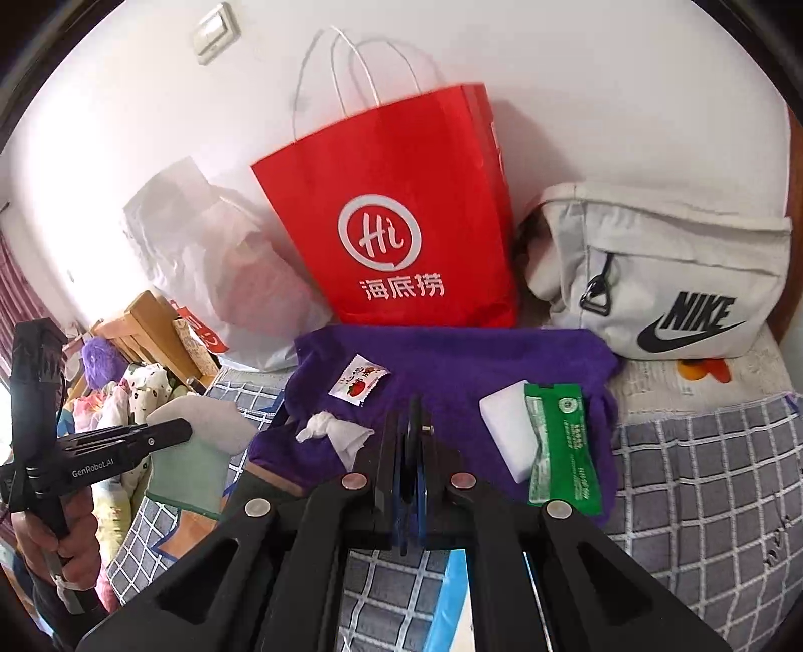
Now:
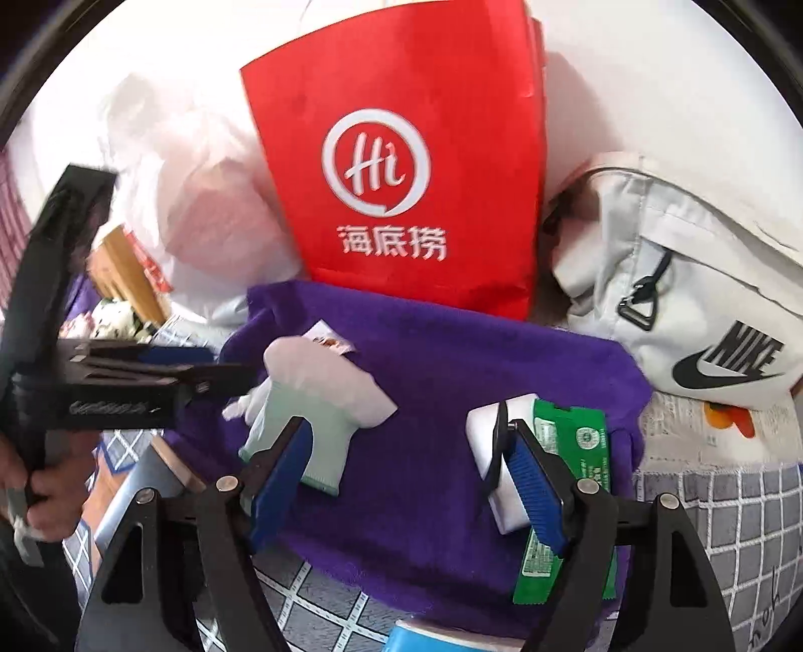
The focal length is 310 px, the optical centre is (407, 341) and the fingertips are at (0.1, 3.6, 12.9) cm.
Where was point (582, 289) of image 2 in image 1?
[552, 294]
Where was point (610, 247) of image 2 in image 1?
[564, 260]
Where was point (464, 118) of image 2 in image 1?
[438, 193]
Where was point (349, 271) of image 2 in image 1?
[373, 312]
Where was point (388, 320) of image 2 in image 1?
[410, 346]
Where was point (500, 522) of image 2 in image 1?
[514, 474]
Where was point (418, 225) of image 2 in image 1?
[420, 273]
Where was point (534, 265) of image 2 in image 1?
[510, 285]
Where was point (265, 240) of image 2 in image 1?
[298, 297]
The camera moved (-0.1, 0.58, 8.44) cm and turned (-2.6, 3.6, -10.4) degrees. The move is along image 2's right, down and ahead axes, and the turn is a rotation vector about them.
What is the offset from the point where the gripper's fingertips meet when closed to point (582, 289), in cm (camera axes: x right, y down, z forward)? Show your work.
Match in image 1: (552, 294)
Lens distortion: too large to triangulate
Depth ≈ 21.9 cm
Right of the camera ≈ 14.1 cm
Down from the camera ≈ -4.2 cm
From the fingertips = (right, down, depth) - fingertips = (14.1, -4.2, 21.9) - (0.1, 3.6, 12.9) = (14.0, -7.8, 9.0) cm
If I closed now, would that point be between the fingertips? no
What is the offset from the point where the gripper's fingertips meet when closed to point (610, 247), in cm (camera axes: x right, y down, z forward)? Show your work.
Match in image 1: (564, 260)
Lens distortion: too large to triangulate
Depth ≈ 18.4 cm
Right of the camera ≈ 14.8 cm
Down from the camera ≈ -6.9 cm
From the fingertips = (right, down, depth) - fingertips = (14.8, -6.9, 18.4) - (0.1, 3.6, 12.9) = (14.7, -10.5, 5.5) cm
If I closed now, would that point be between the fingertips? no
